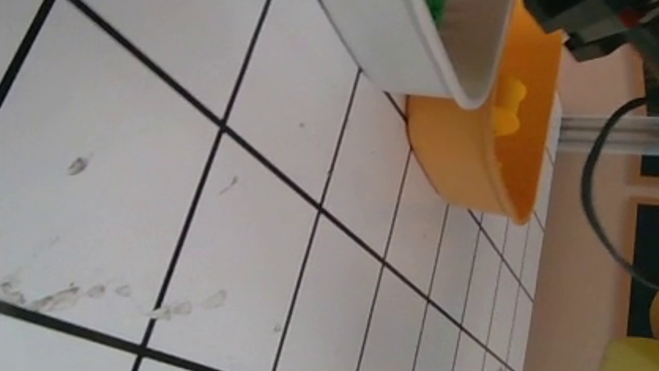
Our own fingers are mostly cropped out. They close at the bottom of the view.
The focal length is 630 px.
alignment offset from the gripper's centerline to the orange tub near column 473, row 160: right by 13 cm / down by 13 cm
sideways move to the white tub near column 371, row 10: right by 4 cm
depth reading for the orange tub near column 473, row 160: 42 cm
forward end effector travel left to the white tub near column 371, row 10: 25 cm
